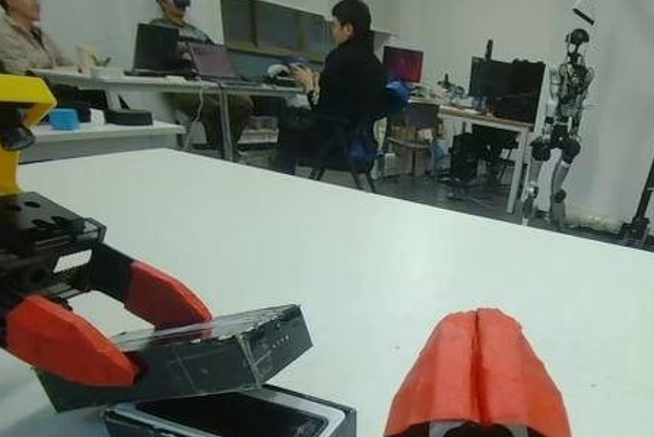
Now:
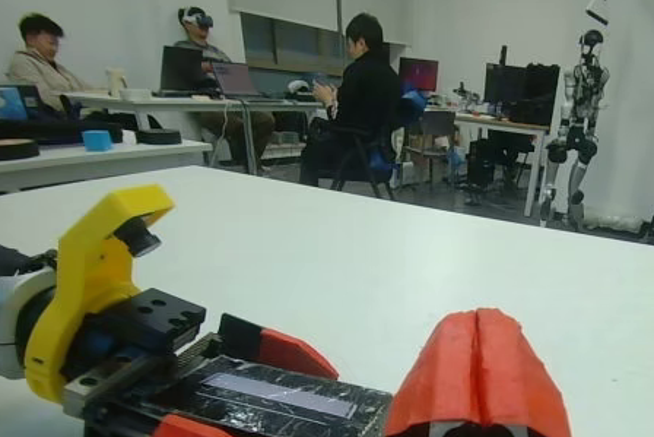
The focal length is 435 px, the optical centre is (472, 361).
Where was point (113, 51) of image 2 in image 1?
[85, 27]
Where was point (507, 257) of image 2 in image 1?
[490, 256]
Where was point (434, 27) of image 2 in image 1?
[420, 17]
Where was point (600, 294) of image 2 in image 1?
[583, 296]
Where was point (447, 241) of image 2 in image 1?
[429, 237]
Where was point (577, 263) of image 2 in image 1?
[560, 264]
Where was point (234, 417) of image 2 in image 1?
moved
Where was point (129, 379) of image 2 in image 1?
moved
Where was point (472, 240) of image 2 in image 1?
[455, 236]
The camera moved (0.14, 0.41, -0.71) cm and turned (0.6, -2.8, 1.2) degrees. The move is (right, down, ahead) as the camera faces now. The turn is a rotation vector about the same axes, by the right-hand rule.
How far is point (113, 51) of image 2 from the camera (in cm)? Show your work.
In image 1: (85, 27)
Lens distortion: too large to triangulate
Depth ≈ 249.7 cm
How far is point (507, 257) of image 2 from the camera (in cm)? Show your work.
In image 1: (490, 256)
Lens distortion: small
With the camera's turn undone = (490, 256) rotated by (-0.6, 2.8, -1.2) degrees = (509, 260)
Disparity in y = 260 - 257 = 3 px, too small to triangulate
Depth ≈ 46.2 cm
